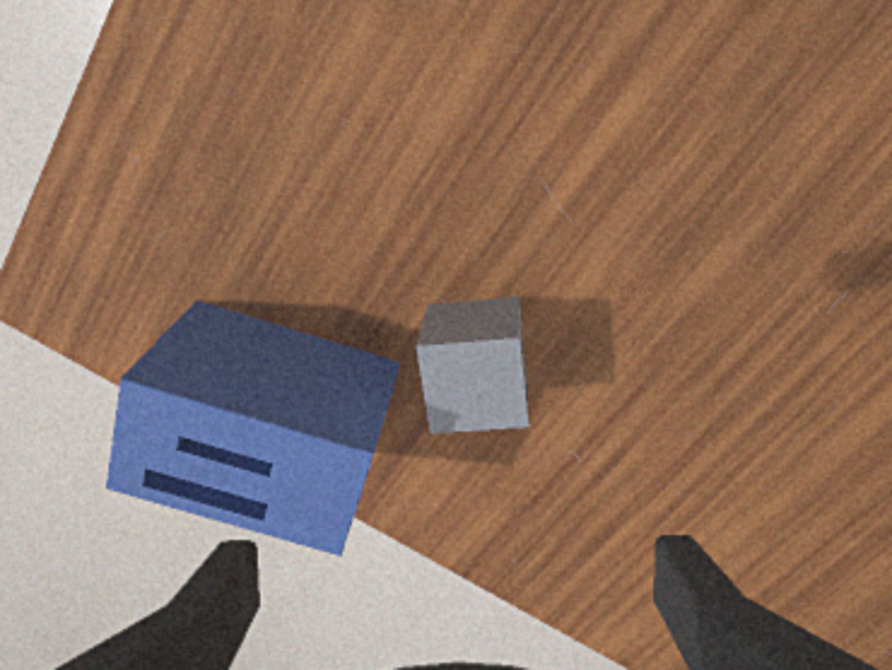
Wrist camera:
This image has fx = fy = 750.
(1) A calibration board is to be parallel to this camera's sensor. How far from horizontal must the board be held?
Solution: 27 deg.
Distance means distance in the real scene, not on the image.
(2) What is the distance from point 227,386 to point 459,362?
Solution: 0.086m.
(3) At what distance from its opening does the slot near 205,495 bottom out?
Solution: 0.009m.
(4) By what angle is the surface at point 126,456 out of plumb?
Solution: 90 deg.
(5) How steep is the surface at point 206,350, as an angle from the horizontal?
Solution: 90 deg.
